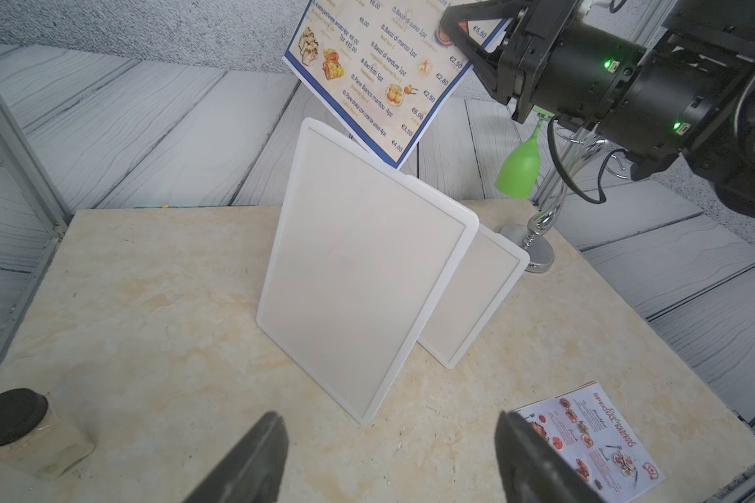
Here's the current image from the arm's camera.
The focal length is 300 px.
Camera frame vertical offset sign from the gripper's centerline for the DIM SUM INN menu at 373,56 ... Up.
TCP to the DIM SUM INN menu at 373,56 along tool axis ... 26.9 cm.
the DIM SUM INN menu at 373,56 horizontal offset from tool tip ... 0.8 cm left.
